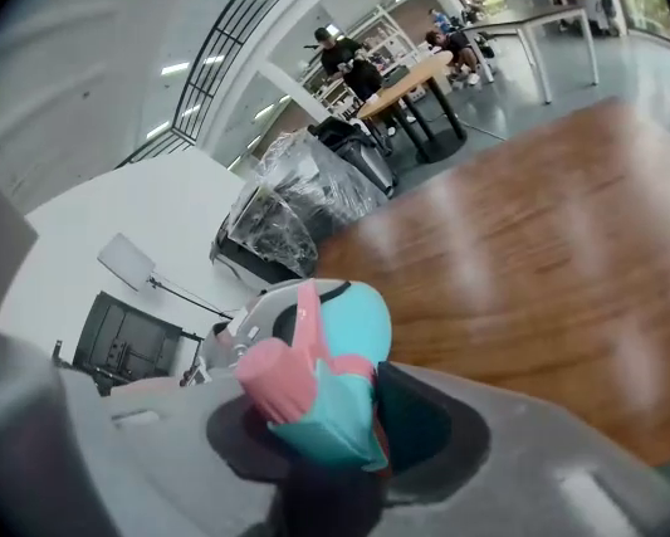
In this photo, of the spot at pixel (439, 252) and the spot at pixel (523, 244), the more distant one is the spot at pixel (439, 252).
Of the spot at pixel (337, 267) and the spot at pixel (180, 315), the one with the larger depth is the spot at pixel (180, 315).
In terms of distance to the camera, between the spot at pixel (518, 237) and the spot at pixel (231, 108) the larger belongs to the spot at pixel (231, 108).
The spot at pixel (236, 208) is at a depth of 846 mm.
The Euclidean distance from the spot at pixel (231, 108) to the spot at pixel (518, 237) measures 4364 mm.
